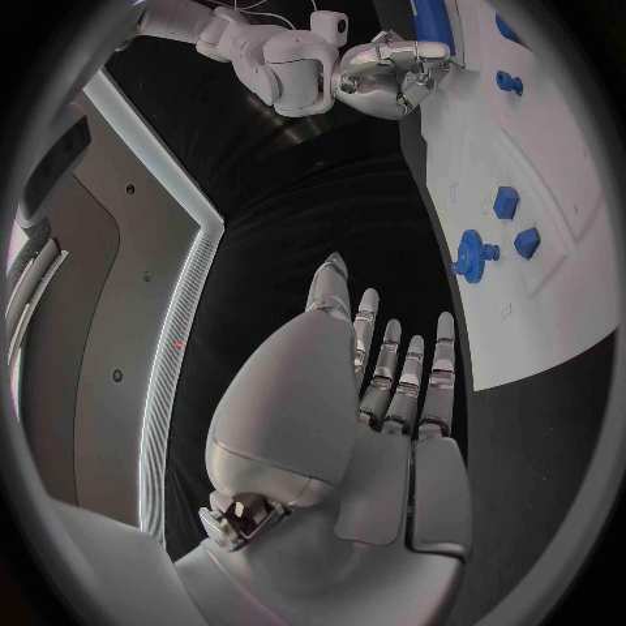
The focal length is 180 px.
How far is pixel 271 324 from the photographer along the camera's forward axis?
2.925 ft

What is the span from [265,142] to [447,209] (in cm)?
126.0

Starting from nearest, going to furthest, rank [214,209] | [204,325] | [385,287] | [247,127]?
[385,287] → [247,127] → [204,325] → [214,209]

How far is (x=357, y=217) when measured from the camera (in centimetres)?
87.1

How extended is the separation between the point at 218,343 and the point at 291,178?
1.115 meters

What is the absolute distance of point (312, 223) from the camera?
1.006 meters

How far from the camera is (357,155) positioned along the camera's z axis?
1.002 meters

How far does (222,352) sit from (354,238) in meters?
0.934

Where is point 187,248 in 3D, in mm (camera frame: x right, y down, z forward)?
(-1097, -454, 1248)

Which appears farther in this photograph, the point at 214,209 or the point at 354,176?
the point at 214,209

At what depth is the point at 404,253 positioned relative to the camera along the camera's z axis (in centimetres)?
69.5

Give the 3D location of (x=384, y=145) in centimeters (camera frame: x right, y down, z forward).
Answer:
(46.1, -89.0, 90.0)

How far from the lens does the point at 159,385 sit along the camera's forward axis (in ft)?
3.245

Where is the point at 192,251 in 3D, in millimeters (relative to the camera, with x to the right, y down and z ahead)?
(-1063, -440, 1282)

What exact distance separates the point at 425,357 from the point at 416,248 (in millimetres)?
391

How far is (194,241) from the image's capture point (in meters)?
1.311

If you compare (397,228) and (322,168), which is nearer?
(397,228)

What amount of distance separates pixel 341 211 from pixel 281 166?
62.0 centimetres

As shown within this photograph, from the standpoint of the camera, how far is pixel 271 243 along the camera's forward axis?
111.7 centimetres

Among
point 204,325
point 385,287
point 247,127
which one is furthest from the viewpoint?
point 204,325

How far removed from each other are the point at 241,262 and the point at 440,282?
4.007ft

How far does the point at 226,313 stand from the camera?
109.9 centimetres

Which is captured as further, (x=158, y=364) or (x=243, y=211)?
(x=243, y=211)
